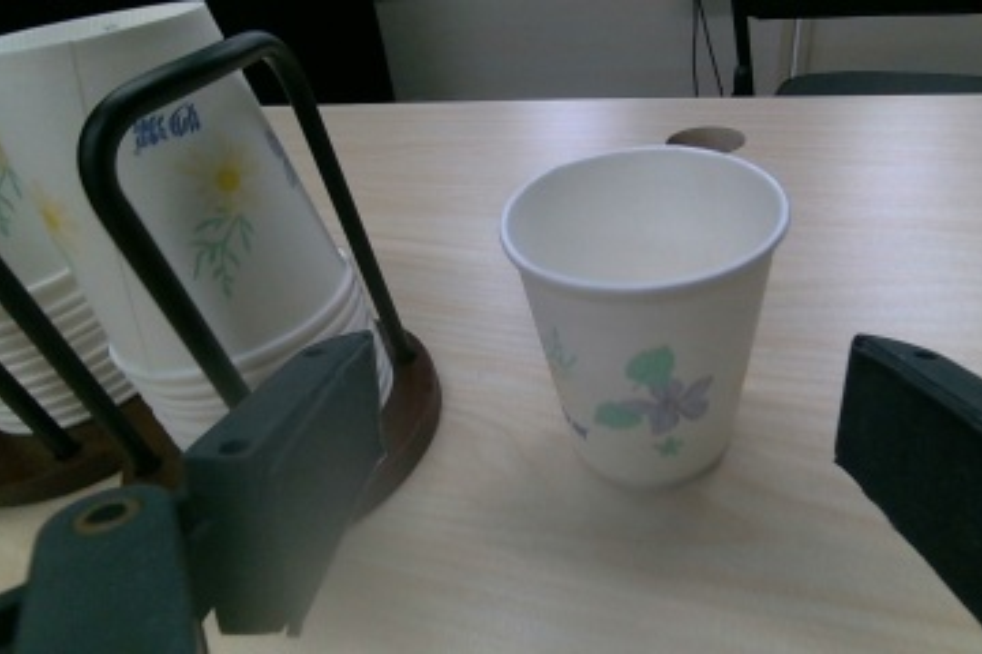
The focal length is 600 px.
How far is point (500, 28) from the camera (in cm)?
147.3
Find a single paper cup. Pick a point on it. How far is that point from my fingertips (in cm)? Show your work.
Where the fingertips would meet: at (602, 360), depth ≈ 11.2 cm
Single paper cup: at (645, 309), depth ≈ 12.5 cm
Ahead = object depth - fingertip depth = 12.5 - 11.2 = 1.3 cm
Right of the fingertips ≈ 1.0 cm
Down from the fingertips ≈ -1.0 cm
Distance = √(ahead² + right² + down²) = √(1.3² + 1.0² + (-1.0)²) = 1.9 cm
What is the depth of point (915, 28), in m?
1.173
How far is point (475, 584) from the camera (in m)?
0.160
